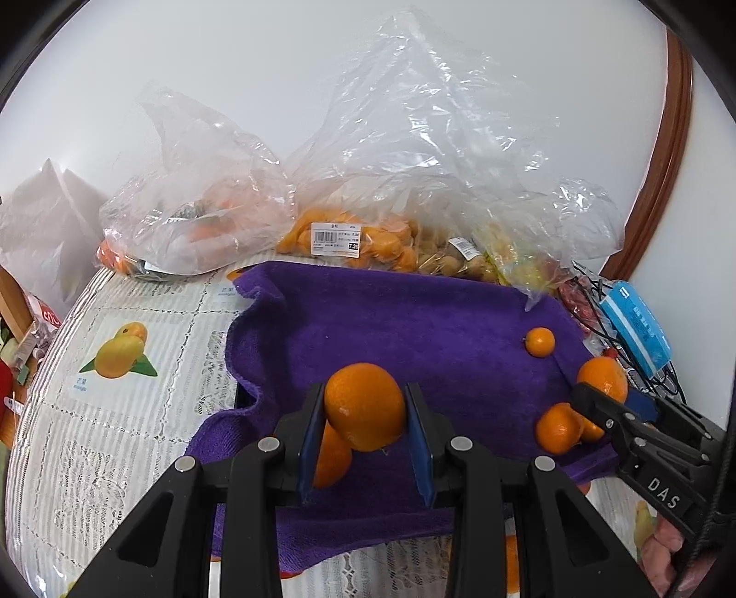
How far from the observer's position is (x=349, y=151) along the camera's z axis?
0.526 feet

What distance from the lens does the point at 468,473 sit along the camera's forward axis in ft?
0.208

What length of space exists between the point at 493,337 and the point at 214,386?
10.26 inches

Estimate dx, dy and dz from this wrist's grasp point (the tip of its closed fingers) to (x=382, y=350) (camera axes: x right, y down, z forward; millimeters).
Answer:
(16, -9, 102)

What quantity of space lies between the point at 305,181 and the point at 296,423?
168 millimetres

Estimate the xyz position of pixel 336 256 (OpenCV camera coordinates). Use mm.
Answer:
(-30, -70, 307)

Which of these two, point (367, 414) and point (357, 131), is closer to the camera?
point (367, 414)

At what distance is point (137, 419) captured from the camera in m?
0.145

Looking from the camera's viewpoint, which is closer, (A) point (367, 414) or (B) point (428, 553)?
(A) point (367, 414)

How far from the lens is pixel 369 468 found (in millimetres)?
159

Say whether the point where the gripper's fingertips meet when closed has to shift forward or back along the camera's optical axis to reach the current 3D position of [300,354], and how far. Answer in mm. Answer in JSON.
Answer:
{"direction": "forward", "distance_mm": 83}

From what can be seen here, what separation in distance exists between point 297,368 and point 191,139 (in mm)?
198

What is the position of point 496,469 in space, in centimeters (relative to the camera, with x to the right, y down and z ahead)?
(3.6, 4.1, 6.3)

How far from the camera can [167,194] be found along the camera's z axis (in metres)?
0.176

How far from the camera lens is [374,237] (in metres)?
0.296

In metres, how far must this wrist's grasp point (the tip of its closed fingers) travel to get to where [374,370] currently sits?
0.025

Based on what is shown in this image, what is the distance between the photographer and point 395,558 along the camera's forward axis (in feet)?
0.401

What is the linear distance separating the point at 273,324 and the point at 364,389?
0.407ft

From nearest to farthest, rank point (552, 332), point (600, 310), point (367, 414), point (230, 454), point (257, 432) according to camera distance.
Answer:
point (367, 414) < point (230, 454) < point (257, 432) < point (552, 332) < point (600, 310)

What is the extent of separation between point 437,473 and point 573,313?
1.181ft

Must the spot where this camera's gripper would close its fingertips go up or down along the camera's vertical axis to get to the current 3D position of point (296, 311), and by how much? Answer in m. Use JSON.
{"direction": "up", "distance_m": 0.041}

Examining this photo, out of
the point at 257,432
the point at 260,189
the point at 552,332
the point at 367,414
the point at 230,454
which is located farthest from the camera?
the point at 552,332

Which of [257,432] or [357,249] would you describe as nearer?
[257,432]

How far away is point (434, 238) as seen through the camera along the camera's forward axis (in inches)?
12.72

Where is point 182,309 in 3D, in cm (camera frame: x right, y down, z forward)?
(-16.8, -0.9, 22.4)

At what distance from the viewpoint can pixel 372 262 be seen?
0.306m
